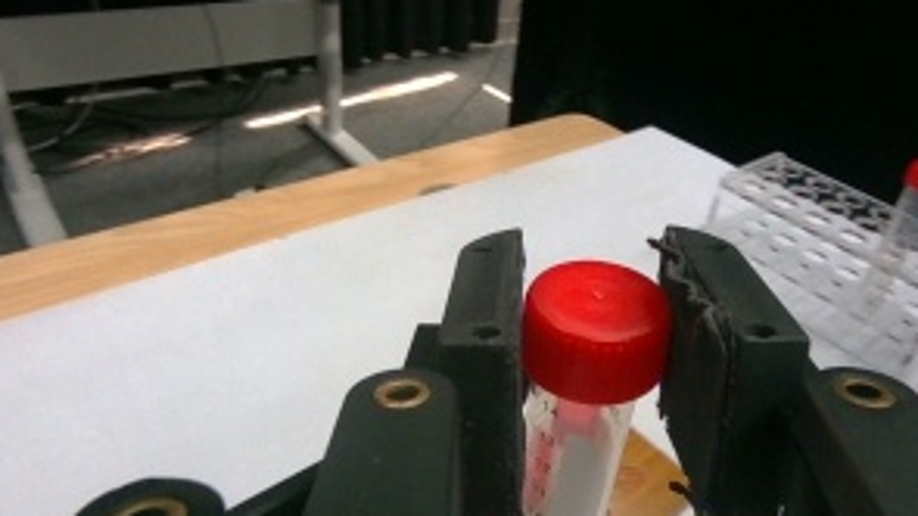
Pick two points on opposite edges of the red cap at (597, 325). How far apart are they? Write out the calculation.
Real span: about 1.9 cm
Edges: (597, 262), (597, 402)
Span in the image = 402 - 262 = 140 px
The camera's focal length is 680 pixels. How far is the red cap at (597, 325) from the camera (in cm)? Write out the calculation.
Distance = focal length * real span / span in the image = 680 * 1.9 / 140 = 9.2 cm
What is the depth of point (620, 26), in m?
1.434
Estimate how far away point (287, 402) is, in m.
0.340
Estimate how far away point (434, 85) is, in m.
2.384
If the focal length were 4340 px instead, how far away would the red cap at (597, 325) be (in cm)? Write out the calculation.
Distance = focal length * real span / span in the image = 4340 * 1.9 / 140 = 58.9 cm
